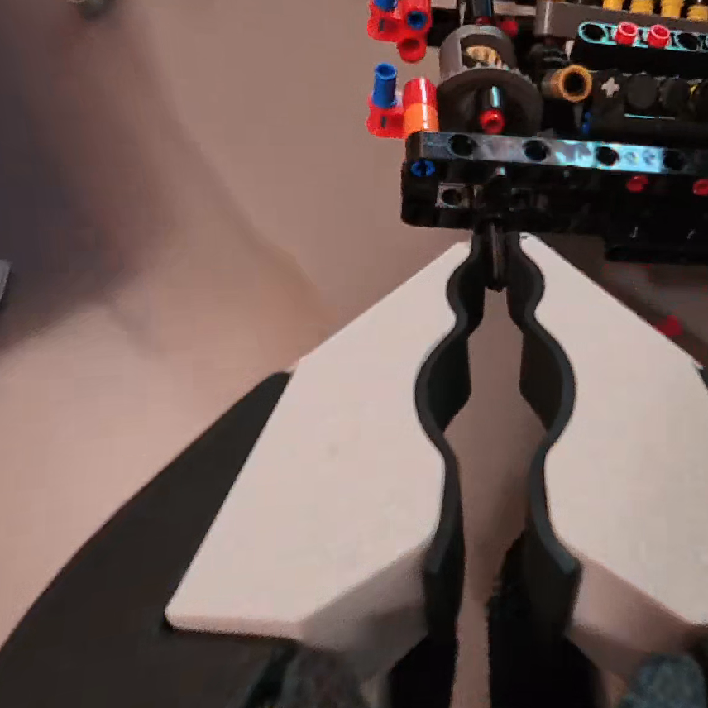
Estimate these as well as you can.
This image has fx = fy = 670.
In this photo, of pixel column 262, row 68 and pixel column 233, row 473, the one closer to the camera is pixel column 233, row 473.
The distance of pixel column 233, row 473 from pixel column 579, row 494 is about 4 centimeters.
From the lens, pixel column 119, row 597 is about 7 centimeters away.
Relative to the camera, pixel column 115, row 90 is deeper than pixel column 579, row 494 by 16 centimeters.
